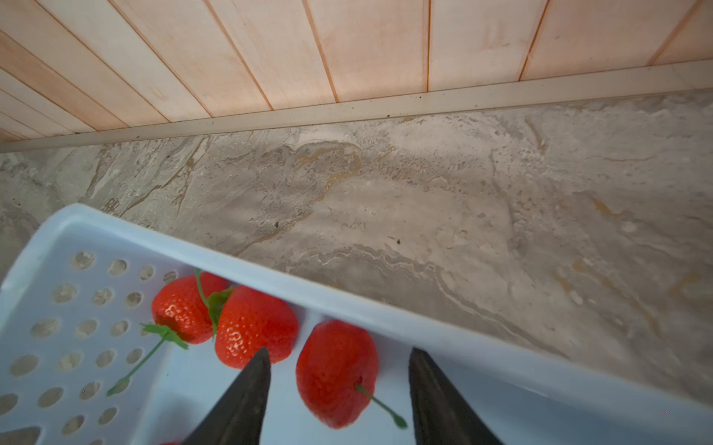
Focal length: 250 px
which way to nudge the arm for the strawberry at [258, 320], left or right Left, I think.
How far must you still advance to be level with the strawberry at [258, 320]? I'd say 2.6 cm.
